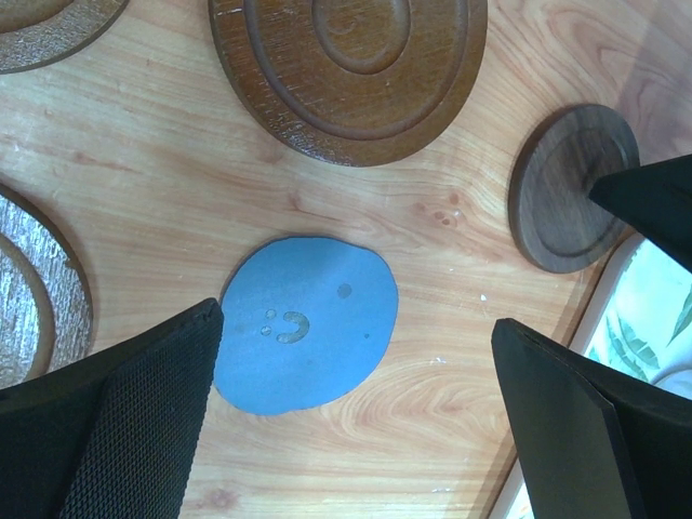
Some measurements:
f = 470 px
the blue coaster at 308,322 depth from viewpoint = 20.5 cm
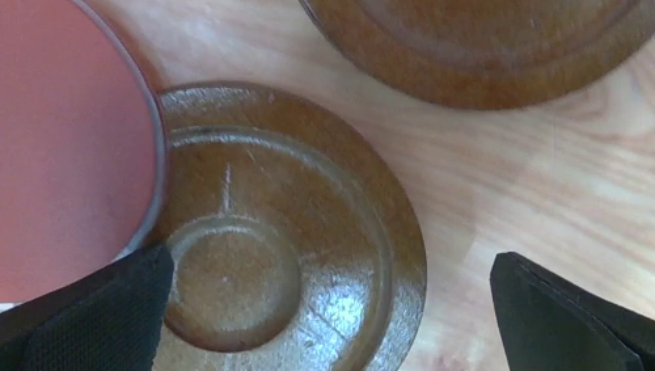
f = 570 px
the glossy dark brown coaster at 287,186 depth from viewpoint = 14.9 cm
